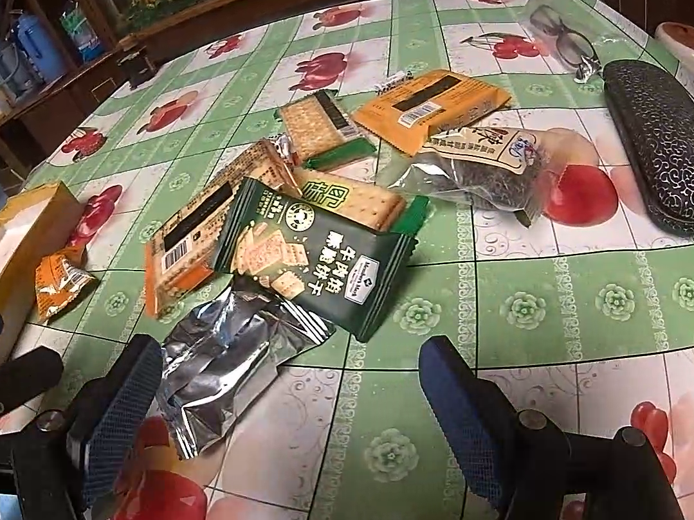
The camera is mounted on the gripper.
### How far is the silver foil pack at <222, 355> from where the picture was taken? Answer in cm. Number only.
17.6

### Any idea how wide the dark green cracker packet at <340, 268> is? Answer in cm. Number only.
4.5

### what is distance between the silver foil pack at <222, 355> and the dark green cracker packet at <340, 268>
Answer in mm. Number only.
68

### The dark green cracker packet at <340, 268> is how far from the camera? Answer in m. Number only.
0.179

